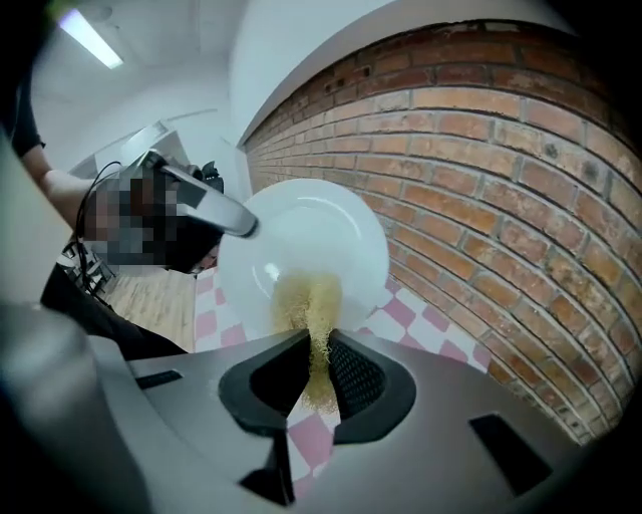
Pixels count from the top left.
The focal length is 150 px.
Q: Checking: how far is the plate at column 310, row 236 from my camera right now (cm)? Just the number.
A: 13.5
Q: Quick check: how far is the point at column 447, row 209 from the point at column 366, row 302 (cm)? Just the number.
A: 32.4
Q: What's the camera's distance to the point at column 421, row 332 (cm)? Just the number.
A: 31.4
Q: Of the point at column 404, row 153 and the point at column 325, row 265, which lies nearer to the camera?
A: point at column 325, row 265
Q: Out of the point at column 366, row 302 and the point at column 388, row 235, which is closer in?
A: point at column 366, row 302
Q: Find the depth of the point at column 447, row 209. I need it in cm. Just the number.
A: 27.2
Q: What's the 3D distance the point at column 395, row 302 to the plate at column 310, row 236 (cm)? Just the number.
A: 38.0
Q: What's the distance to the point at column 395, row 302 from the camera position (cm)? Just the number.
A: 39.7
